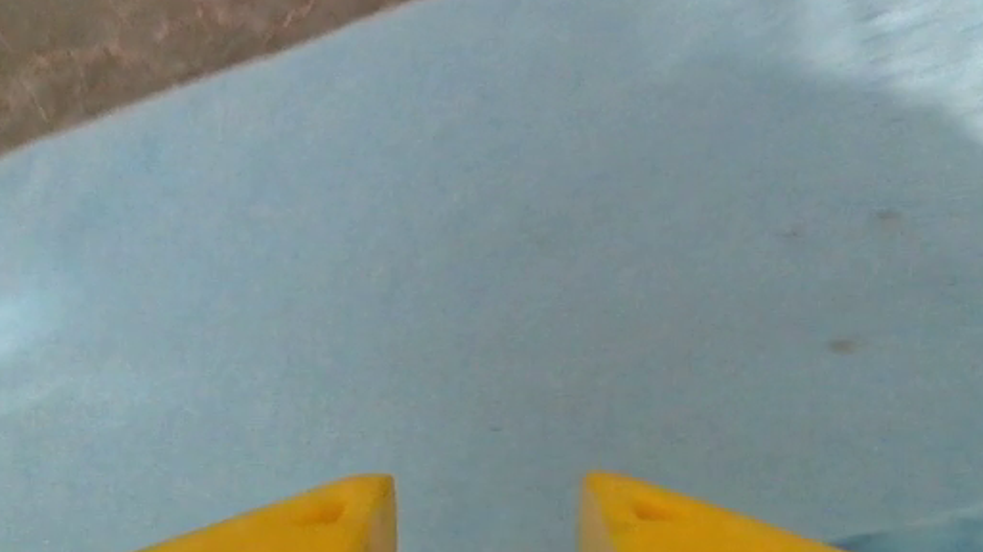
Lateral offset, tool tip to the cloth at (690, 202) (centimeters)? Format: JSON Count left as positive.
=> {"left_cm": -4}
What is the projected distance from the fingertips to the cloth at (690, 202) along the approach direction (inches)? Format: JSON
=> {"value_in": 2}
